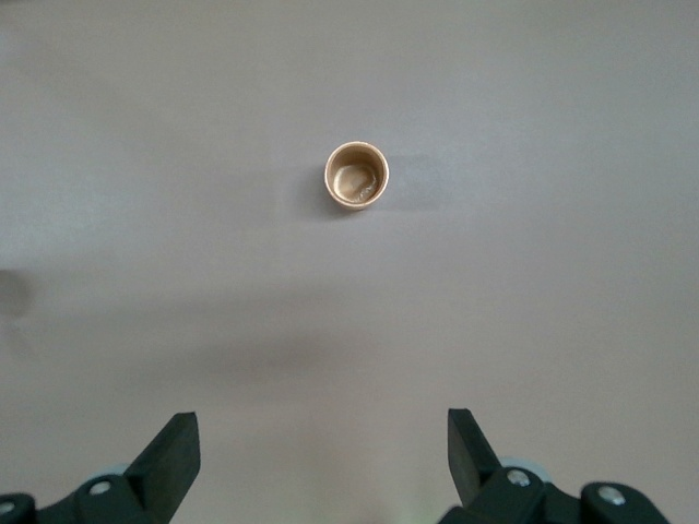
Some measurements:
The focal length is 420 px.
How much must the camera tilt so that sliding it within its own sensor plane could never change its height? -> 5 degrees
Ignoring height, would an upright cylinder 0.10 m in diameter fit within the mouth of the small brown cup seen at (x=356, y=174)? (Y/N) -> N
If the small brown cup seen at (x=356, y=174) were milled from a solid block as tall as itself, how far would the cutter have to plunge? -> 0.11 m
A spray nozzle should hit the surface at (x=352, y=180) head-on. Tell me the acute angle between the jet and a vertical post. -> 7 degrees
